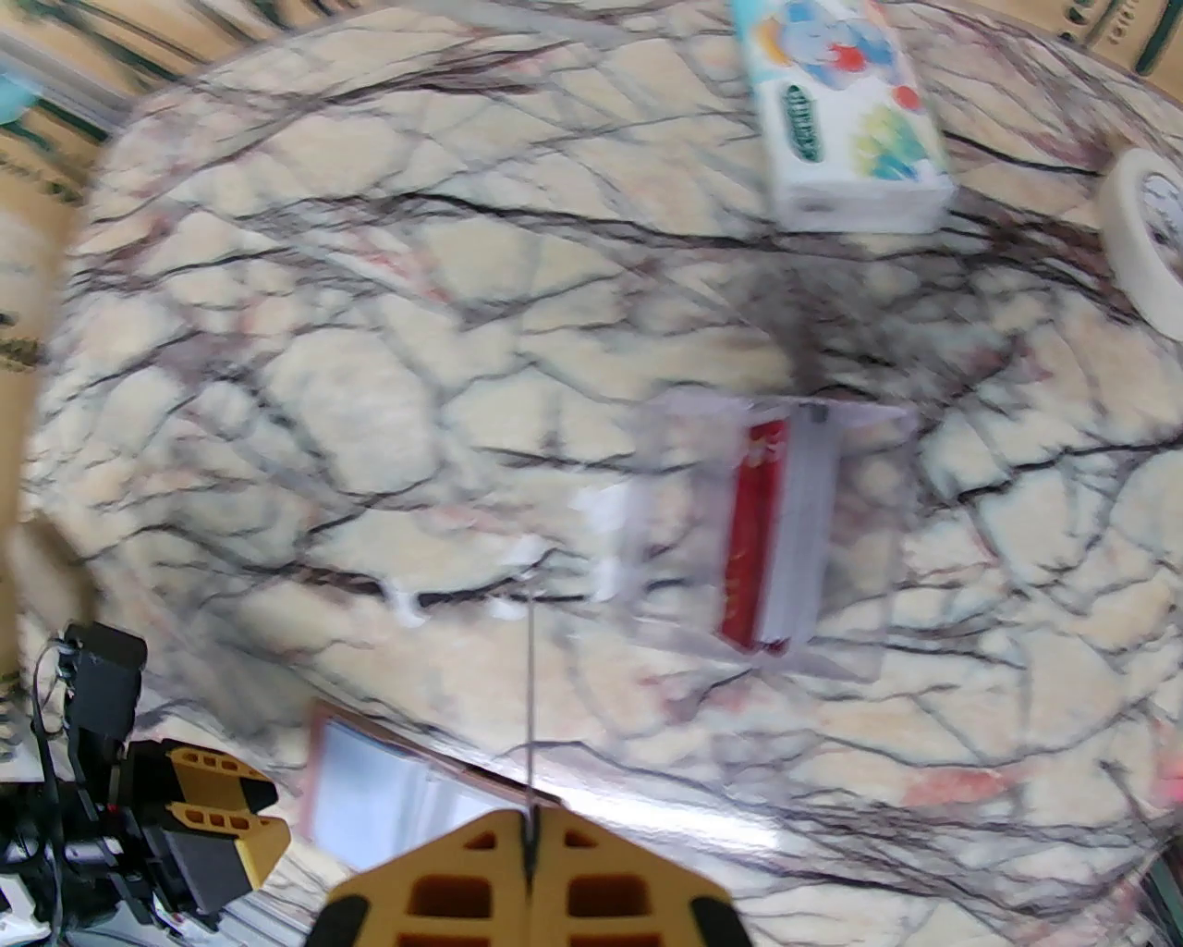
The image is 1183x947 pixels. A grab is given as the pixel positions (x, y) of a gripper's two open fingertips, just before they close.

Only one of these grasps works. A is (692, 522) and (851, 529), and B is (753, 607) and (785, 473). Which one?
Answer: A

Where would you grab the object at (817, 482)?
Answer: [[701, 521], [840, 537]]

